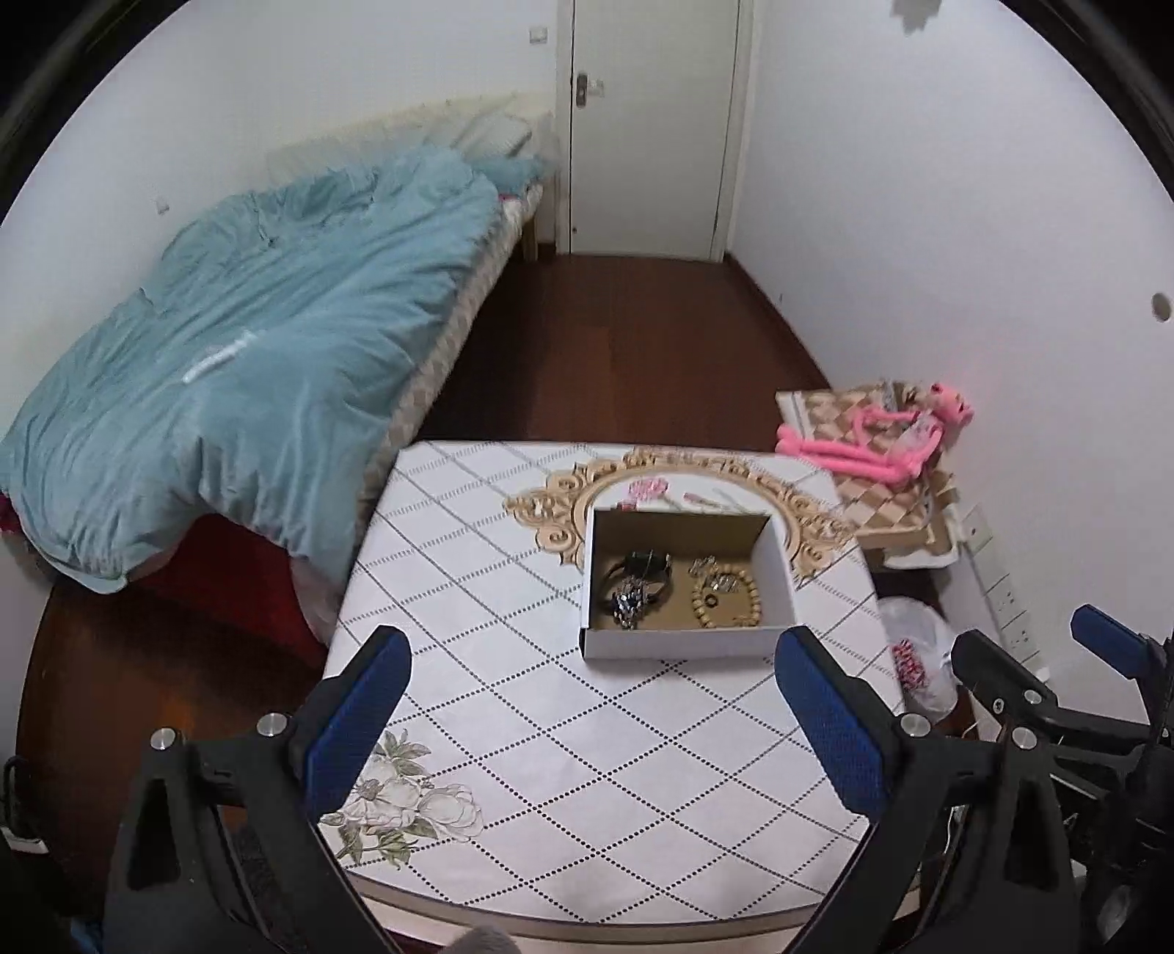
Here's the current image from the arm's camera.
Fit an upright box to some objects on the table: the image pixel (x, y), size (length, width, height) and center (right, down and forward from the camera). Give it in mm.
- white cardboard box: [758, 541]; [192, 135, 71]; [93, 102, 402] mm

